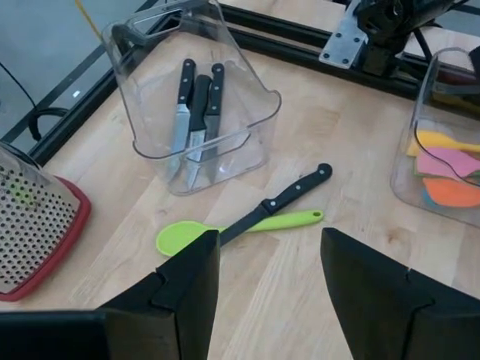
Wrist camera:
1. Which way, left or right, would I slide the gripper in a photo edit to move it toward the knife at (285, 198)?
Right.
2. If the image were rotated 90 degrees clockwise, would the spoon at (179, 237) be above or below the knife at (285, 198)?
Above.
